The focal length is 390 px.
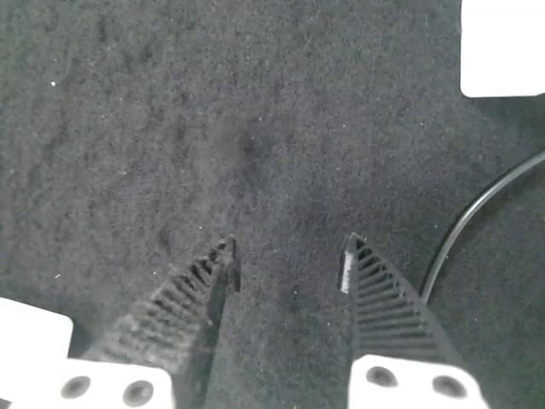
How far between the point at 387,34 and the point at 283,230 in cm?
8.2

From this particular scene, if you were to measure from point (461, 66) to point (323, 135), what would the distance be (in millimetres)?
55

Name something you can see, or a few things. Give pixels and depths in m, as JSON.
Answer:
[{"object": "counter", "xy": [171, 102], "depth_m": 0.151}]

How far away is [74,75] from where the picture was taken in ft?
0.51

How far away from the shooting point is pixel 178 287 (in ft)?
0.33

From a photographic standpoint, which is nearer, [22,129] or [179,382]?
[179,382]

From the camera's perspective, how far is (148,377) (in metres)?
0.07

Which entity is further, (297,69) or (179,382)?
(297,69)

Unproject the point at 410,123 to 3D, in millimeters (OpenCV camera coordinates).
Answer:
(52, -28, 143)

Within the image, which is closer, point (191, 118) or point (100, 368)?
point (100, 368)

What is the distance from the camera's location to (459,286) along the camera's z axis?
0.14m

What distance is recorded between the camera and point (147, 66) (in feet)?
0.50

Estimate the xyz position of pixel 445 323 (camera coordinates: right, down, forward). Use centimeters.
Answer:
(6.6, 4.6, 14.4)

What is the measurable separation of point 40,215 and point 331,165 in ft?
0.39

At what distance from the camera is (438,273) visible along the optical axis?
144 millimetres

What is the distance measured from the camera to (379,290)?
0.10m

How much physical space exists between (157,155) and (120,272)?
49 millimetres

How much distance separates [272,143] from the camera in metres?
0.15
